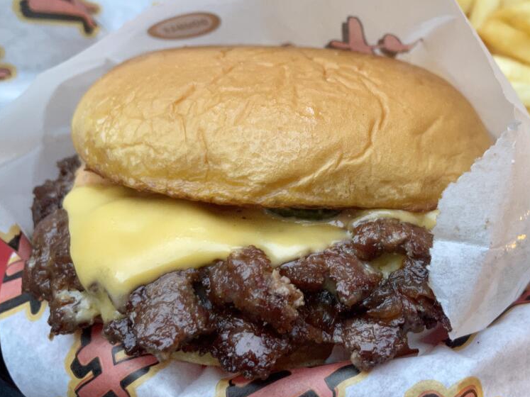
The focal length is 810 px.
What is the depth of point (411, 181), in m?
0.211
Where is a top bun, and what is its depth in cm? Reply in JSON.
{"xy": [277, 127], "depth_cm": 20.0}
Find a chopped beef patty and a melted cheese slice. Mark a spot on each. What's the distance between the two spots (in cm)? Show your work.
Chopped beef patty: at (250, 296), depth ~ 19.0 cm
Melted cheese slice: at (186, 234), depth ~ 20.0 cm
Gap in the image plane ~ 2.2 cm
Depth gap = 20.0 - 19.0 = 1.0 cm
Distance = sqrt(gap in the image plane**2 + depth gap**2) = sqrt(2.2**2 + 1.0**2) = 2.4 cm
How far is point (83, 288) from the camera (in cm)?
20.5
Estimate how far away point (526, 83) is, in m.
0.265
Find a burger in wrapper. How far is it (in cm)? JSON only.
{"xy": [254, 207], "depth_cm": 20.9}
